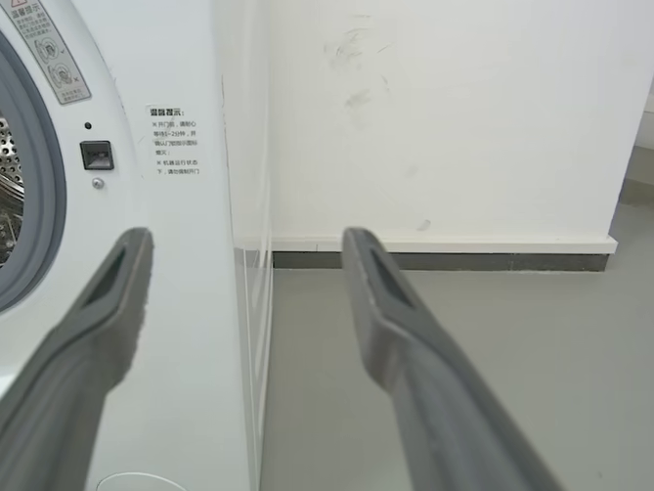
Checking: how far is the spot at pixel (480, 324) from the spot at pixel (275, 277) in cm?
41.3 cm

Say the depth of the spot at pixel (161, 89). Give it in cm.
29.2 cm

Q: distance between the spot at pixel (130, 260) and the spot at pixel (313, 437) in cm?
68.1 cm

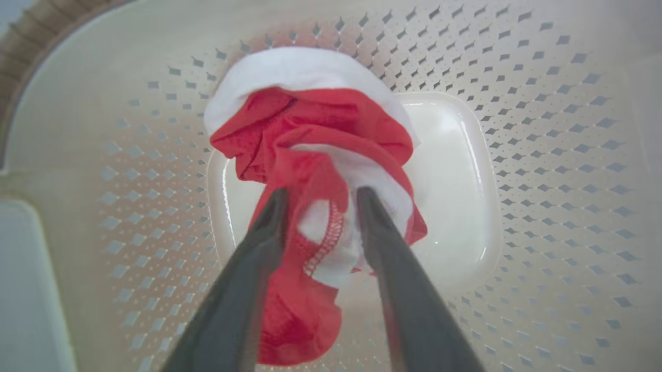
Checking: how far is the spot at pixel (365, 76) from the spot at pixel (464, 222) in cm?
16.9 cm

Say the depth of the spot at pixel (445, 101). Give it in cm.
22.7 cm

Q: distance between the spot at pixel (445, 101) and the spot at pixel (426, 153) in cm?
5.0 cm

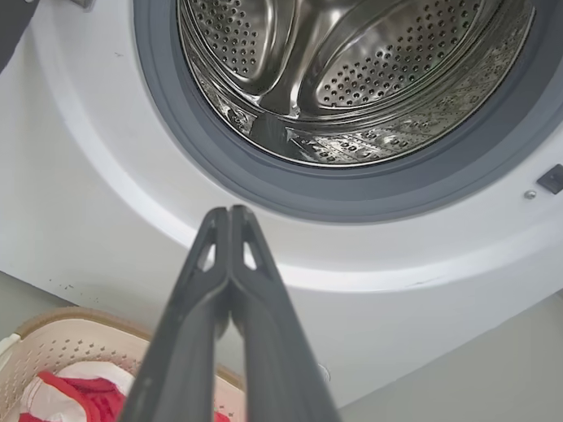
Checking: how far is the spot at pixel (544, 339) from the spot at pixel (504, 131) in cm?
113.2 cm

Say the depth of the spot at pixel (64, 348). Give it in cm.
42.2 cm

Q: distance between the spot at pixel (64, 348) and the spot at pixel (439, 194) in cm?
41.9 cm

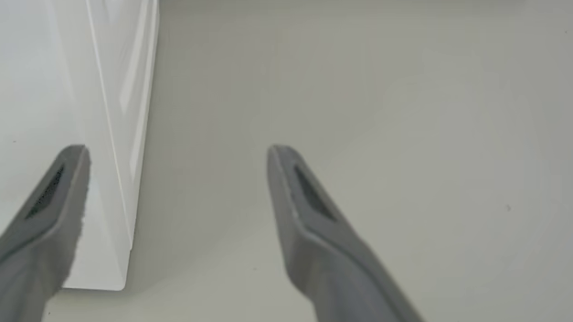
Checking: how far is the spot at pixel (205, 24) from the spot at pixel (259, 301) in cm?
48.9 cm

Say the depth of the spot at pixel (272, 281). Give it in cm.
49.6 cm

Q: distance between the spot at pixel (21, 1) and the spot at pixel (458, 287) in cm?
49.8 cm

